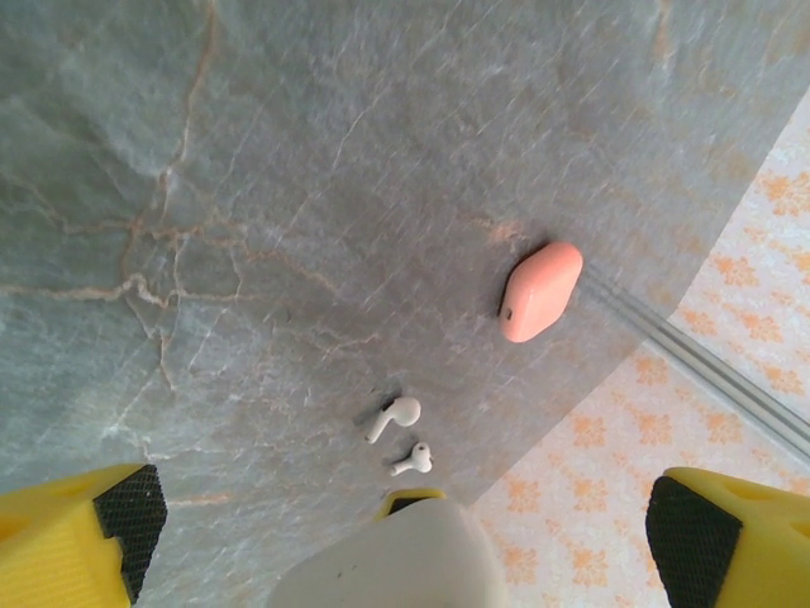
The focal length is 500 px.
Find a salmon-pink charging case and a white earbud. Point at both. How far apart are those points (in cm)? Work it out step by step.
Salmon-pink charging case: pixel (541, 284), depth ≈ 24.5 cm
White earbud: pixel (406, 411), depth ≈ 26.0 cm
Offset in the image plane ≈ 9.3 cm
Depth offset = 26.0 - 24.5 = 1.5 cm
Total distance = √(offset in the image plane² + depth offset²) = √(9.3² + 1.5²) = 9.4 cm
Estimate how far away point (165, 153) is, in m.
0.10
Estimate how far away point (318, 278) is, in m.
0.16
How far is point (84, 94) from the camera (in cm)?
8.7
